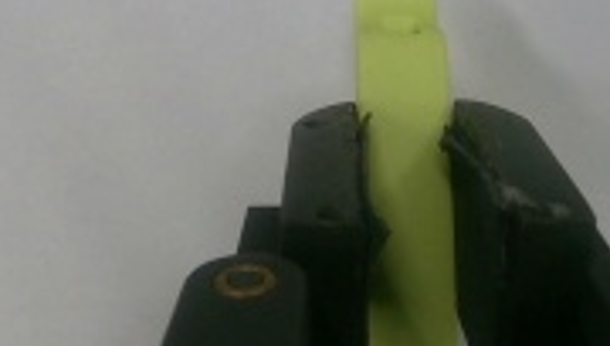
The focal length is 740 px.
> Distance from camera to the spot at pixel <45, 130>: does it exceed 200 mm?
nope
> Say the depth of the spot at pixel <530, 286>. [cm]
Looks like 7.4 cm.
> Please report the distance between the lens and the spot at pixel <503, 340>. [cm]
The spot at pixel <503, 340> sits about 7.6 cm away.
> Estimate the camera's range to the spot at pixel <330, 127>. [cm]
Its depth is about 9.6 cm.
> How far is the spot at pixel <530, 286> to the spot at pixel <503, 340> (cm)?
Around 0.7 cm.
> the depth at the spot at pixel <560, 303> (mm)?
About 74 mm.
